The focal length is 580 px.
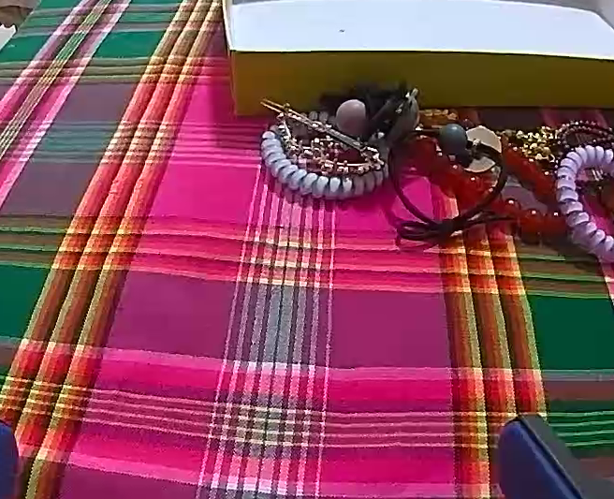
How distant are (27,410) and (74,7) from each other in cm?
30.3

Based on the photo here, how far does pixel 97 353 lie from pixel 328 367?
74mm

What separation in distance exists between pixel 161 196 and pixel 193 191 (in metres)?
0.013

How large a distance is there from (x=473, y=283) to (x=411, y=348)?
0.038m

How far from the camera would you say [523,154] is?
0.242m

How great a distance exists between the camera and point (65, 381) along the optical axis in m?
0.167

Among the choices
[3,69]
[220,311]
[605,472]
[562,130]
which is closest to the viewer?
[605,472]

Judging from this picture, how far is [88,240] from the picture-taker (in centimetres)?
20.7

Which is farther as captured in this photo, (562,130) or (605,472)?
(562,130)

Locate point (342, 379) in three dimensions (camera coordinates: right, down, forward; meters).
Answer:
(0.011, 0.040, 0.173)

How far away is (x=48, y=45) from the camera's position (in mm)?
315

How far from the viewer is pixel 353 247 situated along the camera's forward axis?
21.0 cm

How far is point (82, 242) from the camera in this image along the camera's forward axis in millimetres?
207

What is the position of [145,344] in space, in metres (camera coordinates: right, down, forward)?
(-0.052, 0.031, 0.178)

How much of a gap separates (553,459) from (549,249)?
136mm

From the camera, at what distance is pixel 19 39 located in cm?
32.2

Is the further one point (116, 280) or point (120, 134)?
point (120, 134)

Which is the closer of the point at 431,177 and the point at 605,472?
the point at 605,472

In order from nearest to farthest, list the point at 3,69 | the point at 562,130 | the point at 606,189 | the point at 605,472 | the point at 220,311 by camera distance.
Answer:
the point at 605,472, the point at 220,311, the point at 606,189, the point at 562,130, the point at 3,69

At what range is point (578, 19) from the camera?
35.9 cm

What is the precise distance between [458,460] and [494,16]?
0.299 m

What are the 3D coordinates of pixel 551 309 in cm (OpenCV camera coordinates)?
(8.8, 2.1, 19.3)

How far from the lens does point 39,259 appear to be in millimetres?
201
